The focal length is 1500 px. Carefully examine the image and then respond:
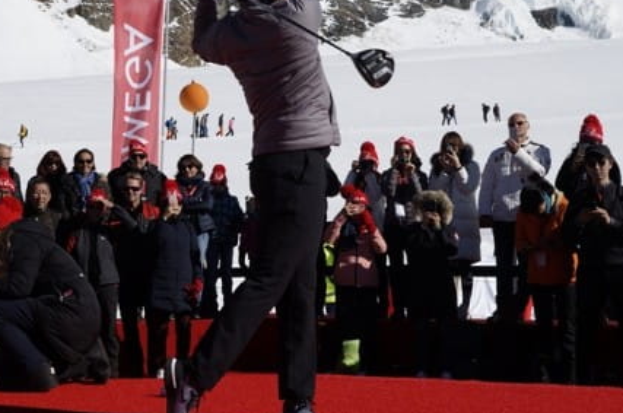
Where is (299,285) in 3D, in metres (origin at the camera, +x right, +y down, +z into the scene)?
(-0.04, 0.27, 5.17)

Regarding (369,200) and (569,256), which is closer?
(569,256)

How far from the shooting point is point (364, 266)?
9461mm

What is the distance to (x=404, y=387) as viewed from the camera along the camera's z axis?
609 centimetres

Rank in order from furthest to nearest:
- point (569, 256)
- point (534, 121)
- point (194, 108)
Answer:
point (534, 121) > point (194, 108) > point (569, 256)

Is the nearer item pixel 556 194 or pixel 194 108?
pixel 556 194

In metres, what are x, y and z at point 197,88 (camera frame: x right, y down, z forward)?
(-1.63, -1.70, 21.46)

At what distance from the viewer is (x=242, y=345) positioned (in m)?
5.12

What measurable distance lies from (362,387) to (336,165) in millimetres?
25229

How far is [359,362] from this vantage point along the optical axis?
9.25m

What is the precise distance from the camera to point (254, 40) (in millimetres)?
4988

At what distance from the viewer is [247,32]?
4991 mm

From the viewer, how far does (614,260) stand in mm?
8295

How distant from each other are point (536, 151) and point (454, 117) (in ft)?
121

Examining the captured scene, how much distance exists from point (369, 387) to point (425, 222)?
136 inches

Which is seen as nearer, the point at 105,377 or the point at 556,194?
the point at 105,377

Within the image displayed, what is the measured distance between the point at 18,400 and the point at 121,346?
11.1ft

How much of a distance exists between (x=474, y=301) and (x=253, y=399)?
727cm

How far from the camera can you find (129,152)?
11.3m

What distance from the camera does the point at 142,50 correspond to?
12611 millimetres

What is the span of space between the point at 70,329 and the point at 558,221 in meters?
3.37

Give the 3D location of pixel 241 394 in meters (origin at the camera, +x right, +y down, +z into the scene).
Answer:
(-0.28, 0.76, 6.05)

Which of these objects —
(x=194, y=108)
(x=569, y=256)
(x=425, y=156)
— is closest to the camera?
(x=569, y=256)
